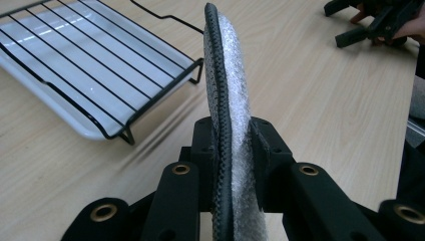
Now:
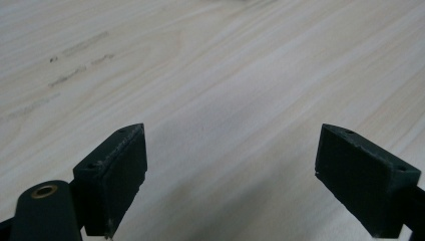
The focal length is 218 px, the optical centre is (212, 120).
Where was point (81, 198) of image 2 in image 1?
on the gripper
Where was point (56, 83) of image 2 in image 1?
out of view
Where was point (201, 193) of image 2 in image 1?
out of view
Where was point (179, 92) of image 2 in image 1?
out of view
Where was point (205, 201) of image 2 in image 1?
out of view
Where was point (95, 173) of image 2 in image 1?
on the gripper
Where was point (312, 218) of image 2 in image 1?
out of view
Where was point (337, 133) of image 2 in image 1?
on the gripper
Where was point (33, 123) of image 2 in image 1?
out of view
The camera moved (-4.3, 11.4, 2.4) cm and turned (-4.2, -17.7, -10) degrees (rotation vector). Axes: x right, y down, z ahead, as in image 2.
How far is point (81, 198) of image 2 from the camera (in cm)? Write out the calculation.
Same point in image 1: it moves with the camera, so can't triangulate
Estimated depth: about 6.3 cm
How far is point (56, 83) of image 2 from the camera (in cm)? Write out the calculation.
Same point in image 1: out of view, so can't triangulate
Estimated depth: about 16.4 cm
